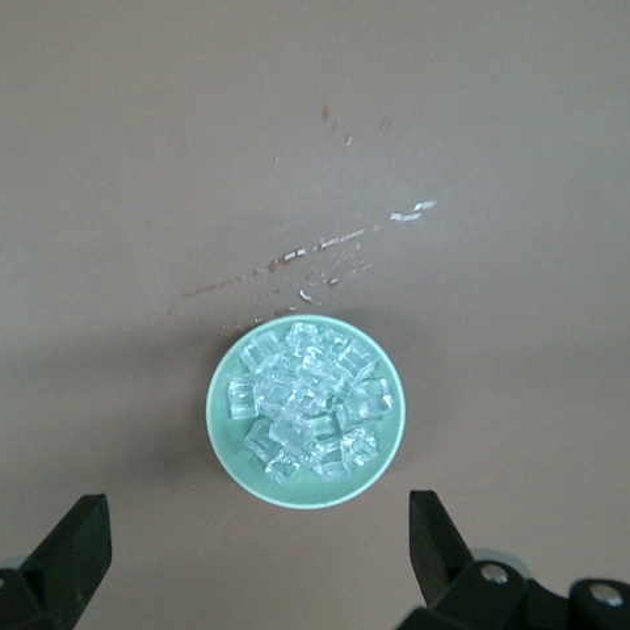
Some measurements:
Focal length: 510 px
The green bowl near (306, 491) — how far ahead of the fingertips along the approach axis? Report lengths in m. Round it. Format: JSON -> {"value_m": 0.19}
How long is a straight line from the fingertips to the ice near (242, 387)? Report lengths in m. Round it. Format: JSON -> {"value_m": 0.19}
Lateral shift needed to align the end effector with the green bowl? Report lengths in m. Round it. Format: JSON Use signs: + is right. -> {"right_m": 0.02}
